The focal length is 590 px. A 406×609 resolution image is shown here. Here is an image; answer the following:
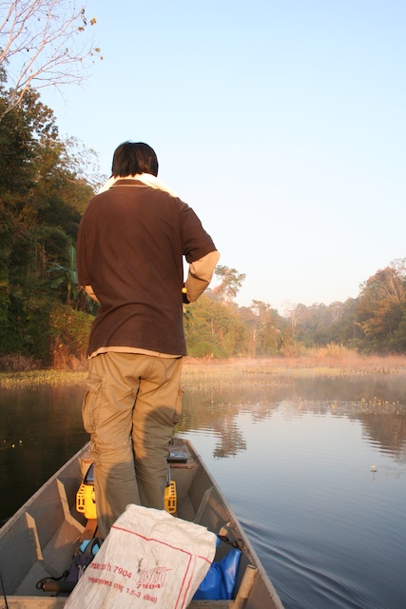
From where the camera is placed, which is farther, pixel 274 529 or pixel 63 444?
pixel 63 444

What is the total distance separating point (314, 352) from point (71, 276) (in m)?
15.5

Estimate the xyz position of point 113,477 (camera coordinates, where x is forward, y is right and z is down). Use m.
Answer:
(2.53, -0.39, 0.74)

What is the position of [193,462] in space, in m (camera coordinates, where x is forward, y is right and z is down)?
(4.59, -0.07, 1.24)

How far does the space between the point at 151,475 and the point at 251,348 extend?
43663 mm

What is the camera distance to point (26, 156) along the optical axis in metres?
14.5

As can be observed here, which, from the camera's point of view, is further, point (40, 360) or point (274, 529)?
point (40, 360)

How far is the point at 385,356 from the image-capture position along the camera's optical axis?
127ft

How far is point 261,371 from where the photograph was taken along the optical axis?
26266mm

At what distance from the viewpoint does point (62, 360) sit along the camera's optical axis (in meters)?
22.8

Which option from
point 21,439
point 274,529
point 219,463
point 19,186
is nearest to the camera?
point 274,529

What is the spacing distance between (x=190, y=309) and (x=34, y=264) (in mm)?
12753

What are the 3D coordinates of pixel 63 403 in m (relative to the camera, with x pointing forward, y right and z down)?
(12.65, -3.01, 2.14)

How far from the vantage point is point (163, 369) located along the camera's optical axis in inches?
103

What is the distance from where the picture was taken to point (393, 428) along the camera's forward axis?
9898 mm

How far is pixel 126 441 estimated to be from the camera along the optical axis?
2.58 meters

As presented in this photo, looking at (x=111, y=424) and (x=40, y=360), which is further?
(x=40, y=360)

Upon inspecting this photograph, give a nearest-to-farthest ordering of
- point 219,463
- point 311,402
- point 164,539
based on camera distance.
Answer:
point 164,539, point 219,463, point 311,402

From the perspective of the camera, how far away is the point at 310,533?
181 inches

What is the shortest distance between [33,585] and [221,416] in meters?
8.59

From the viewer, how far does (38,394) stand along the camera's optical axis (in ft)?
46.5

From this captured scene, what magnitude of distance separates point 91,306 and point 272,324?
21706 millimetres

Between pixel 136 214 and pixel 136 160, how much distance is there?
0.37 m
